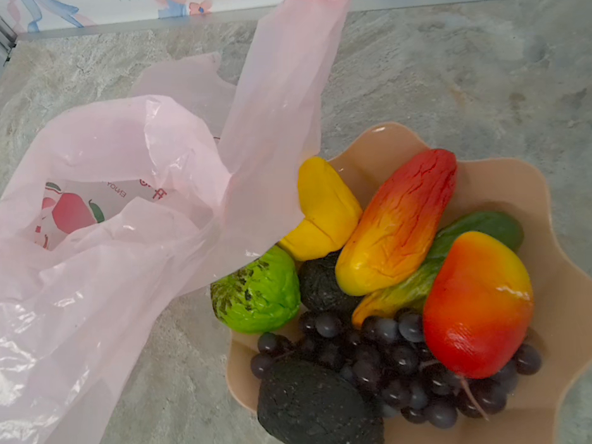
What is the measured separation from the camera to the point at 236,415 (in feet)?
1.273

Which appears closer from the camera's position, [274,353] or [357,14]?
[274,353]

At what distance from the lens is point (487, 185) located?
367 mm

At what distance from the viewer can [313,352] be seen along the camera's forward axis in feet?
1.151

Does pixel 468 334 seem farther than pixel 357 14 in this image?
No

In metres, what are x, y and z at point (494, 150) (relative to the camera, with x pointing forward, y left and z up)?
(0.439, -0.160, 0.057)

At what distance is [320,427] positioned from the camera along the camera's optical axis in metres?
0.288

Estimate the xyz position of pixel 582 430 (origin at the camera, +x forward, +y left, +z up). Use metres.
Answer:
(0.354, -0.180, -0.130)

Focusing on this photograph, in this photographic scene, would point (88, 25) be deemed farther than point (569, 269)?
Yes

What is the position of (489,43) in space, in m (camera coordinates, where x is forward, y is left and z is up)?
(0.481, -0.171, 0.157)

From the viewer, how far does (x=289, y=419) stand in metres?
0.290

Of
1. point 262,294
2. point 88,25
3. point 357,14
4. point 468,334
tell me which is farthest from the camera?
point 88,25

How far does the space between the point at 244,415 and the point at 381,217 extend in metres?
0.204

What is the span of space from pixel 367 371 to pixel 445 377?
1.92 inches

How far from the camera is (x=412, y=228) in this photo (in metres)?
0.330

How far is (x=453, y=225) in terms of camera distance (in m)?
0.346

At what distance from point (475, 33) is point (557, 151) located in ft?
0.447

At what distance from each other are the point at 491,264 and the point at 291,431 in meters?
0.155

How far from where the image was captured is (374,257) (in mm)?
318

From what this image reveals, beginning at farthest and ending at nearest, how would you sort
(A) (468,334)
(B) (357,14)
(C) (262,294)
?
1. (B) (357,14)
2. (C) (262,294)
3. (A) (468,334)

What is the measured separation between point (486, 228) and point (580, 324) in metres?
0.072

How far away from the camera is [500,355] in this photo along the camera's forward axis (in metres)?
0.281

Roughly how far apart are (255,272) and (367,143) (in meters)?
0.149
